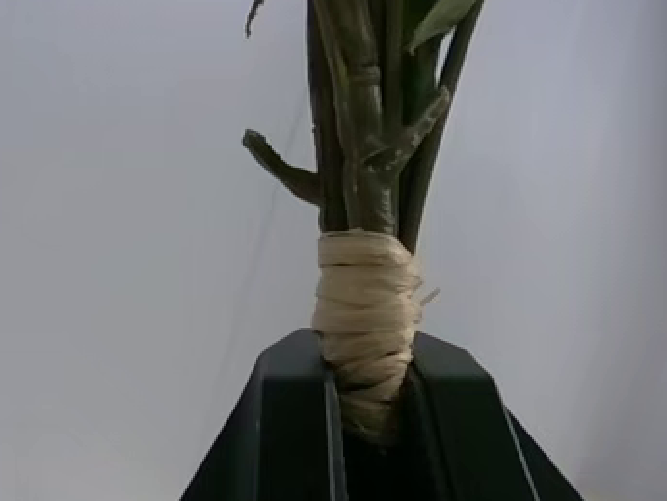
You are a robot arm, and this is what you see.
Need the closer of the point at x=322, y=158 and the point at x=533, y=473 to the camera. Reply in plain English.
Of the point at x=322, y=158 and the point at x=533, y=473, nearest the camera position is the point at x=533, y=473.
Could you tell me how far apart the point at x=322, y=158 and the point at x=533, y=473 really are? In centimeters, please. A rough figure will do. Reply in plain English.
The straight-line distance between the point at x=322, y=158 and the point at x=533, y=473 is 4 cm.
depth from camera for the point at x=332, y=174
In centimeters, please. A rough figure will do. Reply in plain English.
The point at x=332, y=174 lies at roughly 8 cm from the camera.
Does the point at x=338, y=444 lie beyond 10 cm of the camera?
no
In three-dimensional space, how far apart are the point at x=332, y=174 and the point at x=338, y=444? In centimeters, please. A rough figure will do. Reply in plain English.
Measured in 3D, the distance from the point at x=332, y=174 to the point at x=338, y=444 is 3 cm.
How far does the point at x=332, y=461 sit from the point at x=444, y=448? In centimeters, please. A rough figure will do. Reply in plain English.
The distance separating the point at x=444, y=448 and the point at x=332, y=461 is roughly 1 cm.
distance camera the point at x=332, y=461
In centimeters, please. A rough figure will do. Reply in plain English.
The point at x=332, y=461 sits 6 cm from the camera.
